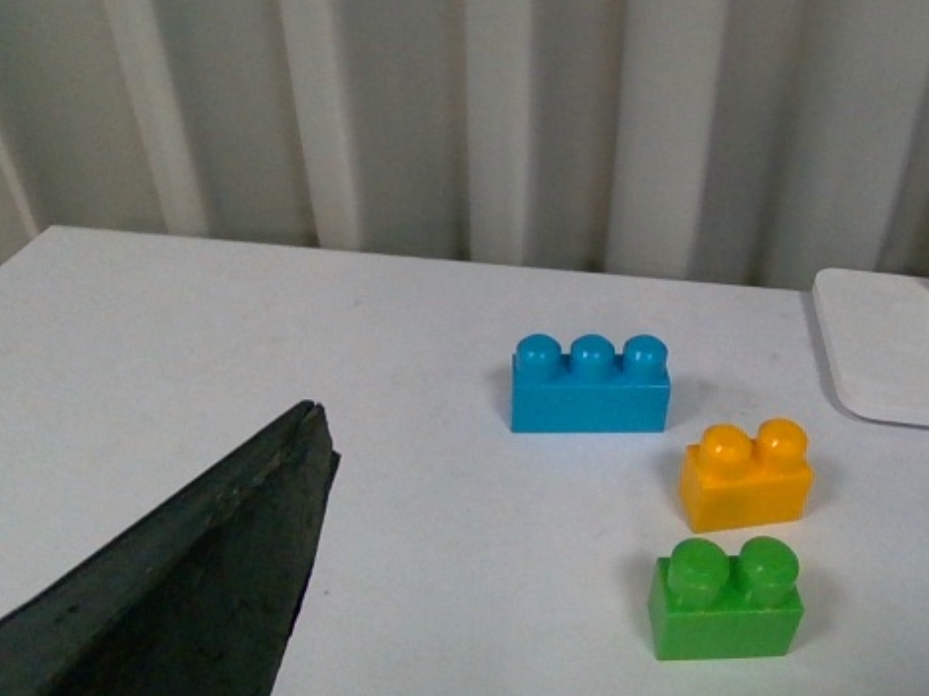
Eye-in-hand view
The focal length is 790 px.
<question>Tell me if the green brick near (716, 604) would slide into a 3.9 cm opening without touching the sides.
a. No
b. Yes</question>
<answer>a</answer>
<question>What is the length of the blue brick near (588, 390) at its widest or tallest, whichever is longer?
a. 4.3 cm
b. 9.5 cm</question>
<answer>b</answer>
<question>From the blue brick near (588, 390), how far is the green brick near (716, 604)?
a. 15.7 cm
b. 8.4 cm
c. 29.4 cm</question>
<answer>a</answer>
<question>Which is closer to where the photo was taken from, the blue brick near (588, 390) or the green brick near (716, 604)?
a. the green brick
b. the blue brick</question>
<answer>a</answer>
